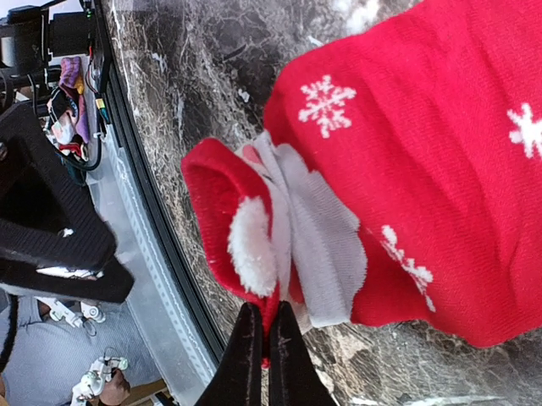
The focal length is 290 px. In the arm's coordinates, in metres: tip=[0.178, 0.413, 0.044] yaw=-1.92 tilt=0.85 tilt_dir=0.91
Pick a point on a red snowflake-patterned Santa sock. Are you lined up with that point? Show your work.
Red snowflake-patterned Santa sock: at (381, 205)
Spot straight below the gripper: (293, 290)
Error right in the image: about 0.023 m
Error up in the image: about 0.036 m
Image right, in the arm's axes = (cos(yaw), sin(yaw)) = (cos(-1.92), sin(-1.92)) = (-0.342, -0.940)
Image up, in the arm's axes = (-sin(yaw), cos(yaw)) = (0.940, -0.342)
Move = error right * image right + error up * image up = 0.023 * (-0.342, -0.940) + 0.036 * (0.940, -0.342) = (0.026, -0.034) m
Target = tip + move = (0.178, 0.413) + (0.026, -0.034) = (0.204, 0.379) m
Distance to move = sqrt(0.026^2 + (-0.034)^2) = 0.043 m
Lined up (within 0.02 m)? 0.043 >= 0.02, so no
